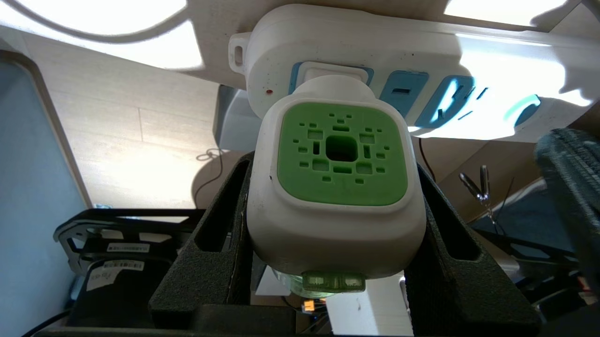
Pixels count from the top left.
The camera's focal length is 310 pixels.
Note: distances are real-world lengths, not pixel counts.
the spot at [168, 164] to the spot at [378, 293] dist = 1.179 m
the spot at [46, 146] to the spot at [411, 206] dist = 1.343 m
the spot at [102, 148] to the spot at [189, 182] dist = 0.376 m
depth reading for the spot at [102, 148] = 1.201 m
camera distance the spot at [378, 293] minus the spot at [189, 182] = -1.087 m
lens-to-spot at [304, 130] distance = 0.088 m
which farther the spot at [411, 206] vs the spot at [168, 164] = the spot at [168, 164]
